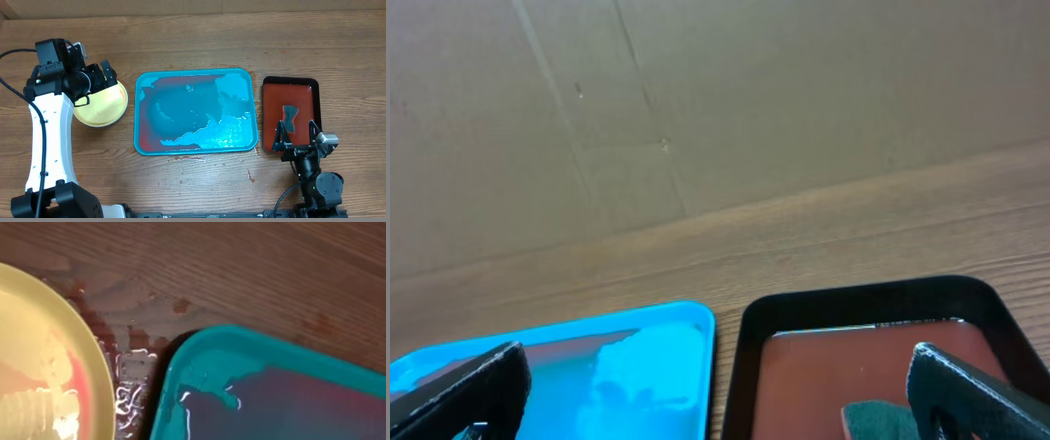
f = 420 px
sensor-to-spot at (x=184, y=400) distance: 30 centimeters.
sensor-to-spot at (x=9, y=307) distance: 25 centimeters.
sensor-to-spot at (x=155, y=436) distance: 28 centimeters.
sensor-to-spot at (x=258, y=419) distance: 32 centimeters.
